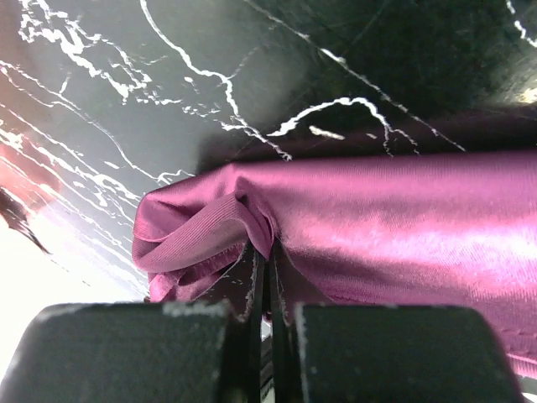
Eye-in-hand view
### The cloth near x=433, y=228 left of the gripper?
No.

